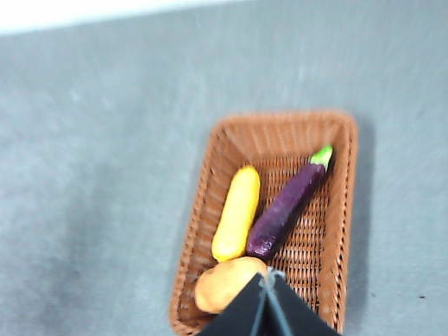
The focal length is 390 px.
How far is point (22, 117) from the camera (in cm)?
70.7
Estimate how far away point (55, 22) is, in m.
0.801
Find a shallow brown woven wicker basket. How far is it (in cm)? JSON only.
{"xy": [276, 142], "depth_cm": 52.7}
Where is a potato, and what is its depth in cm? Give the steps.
Pixel: (221, 282)
Edge pixels: (197, 304), (253, 257)
Size in the image = sqrt((253 - 197)^2 + (304 - 257)^2) = 73 px
Physical size: about 8.1 cm
Depth = focal length * physical size / size in the image = 390 * 8.1 / 73 = 43.3 cm
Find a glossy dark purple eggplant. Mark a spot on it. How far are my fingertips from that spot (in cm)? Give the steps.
Where the fingertips would meet: pixel (270, 281), depth: about 13.4 cm
Glossy dark purple eggplant: pixel (270, 229), depth: about 45.2 cm
Ahead = object depth - fingertip depth = 45.2 - 13.4 = 31.8 cm
Right of the fingertips: about 0.0 cm
Down from the fingertips: about 0.1 cm
Total distance = sqrt(ahead^2 + right^2 + down^2) = sqrt(31.8^2 + 0.0^2 + 0.1^2) = 31.8 cm
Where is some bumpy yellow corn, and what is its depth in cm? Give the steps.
Pixel: (242, 199)
Edge pixels: (223, 210), (252, 218)
Size in the image = sqrt((252 - 223)^2 + (218 - 210)^2) = 30 px
Physical size: about 3.8 cm
Depth = focal length * physical size / size in the image = 390 * 3.8 / 30 = 49.4 cm
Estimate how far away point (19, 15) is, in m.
0.795
